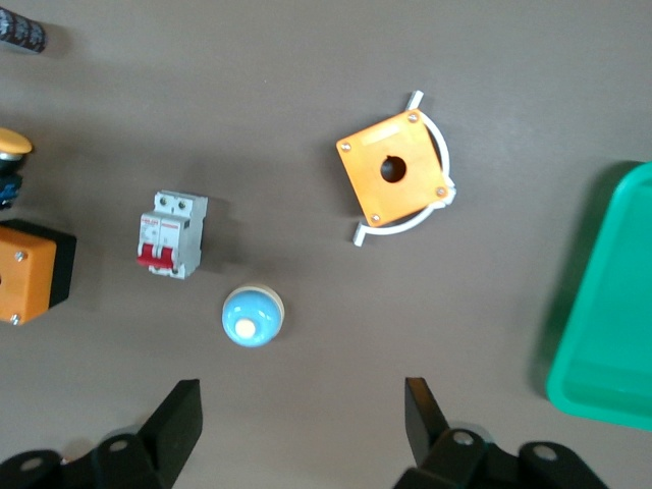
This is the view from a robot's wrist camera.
* **the blue knob at <255, 311> aperture needed:** 61 millimetres.
* **Euclidean distance the blue knob at <255, 311> to the circuit breaker at <170, 229>:** 113 millimetres.
* **distance camera to the blue knob at <255, 311>:** 390 millimetres.
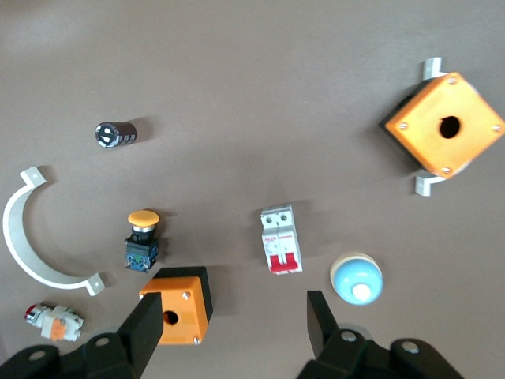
* **the capacitor at <111, 134> aperture needed:** 28 millimetres.
* **Euclidean distance the white curved clip at <27, 258> to the breaker at <279, 230>:** 395 millimetres.
* **distance camera to the breaker at <279, 230>:** 347 millimetres.
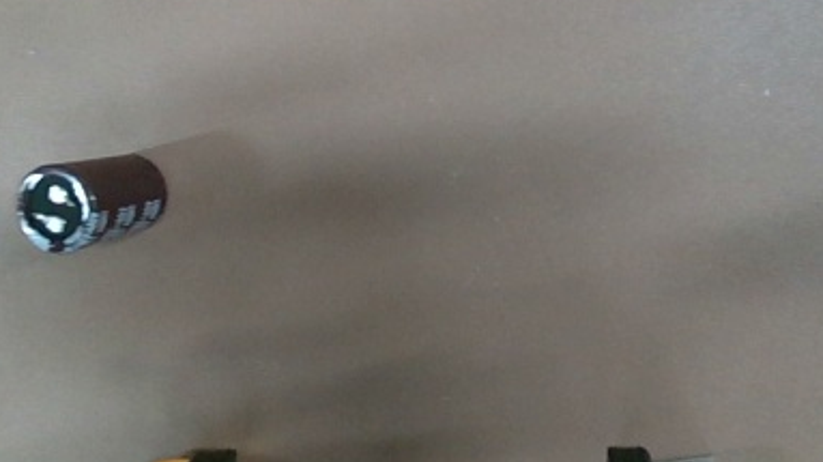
* **distance camera to the capacitor at <76, 205>:** 273 millimetres.
